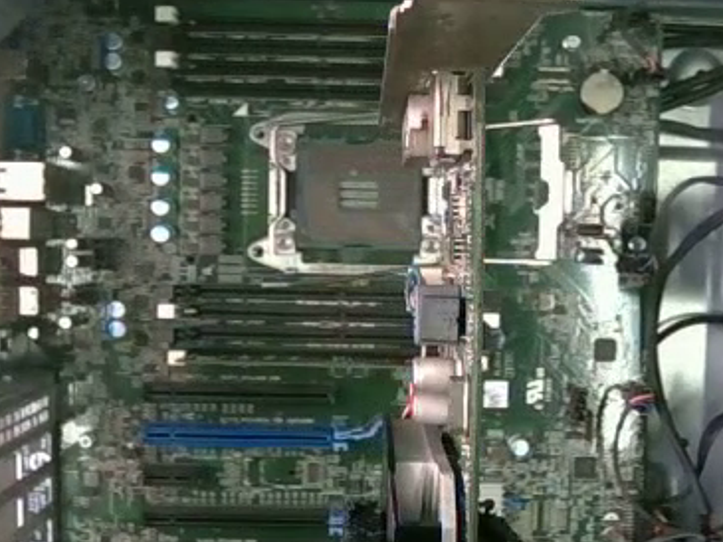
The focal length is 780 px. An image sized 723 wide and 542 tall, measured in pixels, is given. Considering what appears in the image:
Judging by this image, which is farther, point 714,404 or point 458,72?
point 714,404

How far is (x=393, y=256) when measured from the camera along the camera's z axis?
14.62 inches

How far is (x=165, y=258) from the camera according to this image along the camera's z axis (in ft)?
1.230

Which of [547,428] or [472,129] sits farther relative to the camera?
[547,428]

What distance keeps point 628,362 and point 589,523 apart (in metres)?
0.082

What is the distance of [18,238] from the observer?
0.348 meters

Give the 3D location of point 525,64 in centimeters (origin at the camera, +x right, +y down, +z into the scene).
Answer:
(7.8, -9.7, 36.9)

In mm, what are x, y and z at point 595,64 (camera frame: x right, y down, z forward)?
(111, -98, 369)

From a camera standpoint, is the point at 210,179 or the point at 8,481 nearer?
the point at 8,481

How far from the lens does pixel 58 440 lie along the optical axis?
378 mm

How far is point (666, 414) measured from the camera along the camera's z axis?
0.361 meters

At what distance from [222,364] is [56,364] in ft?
0.264

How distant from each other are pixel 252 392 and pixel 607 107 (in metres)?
0.215

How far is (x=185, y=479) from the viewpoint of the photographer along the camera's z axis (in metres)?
0.376

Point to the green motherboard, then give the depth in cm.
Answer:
(115, 410), 37.8 cm

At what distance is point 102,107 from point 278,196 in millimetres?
93

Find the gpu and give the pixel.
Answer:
(438, 208)

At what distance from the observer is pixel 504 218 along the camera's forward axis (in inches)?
14.62

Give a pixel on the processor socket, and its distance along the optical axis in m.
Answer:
[341,192], 0.371 m

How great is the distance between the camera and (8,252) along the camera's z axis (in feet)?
1.173
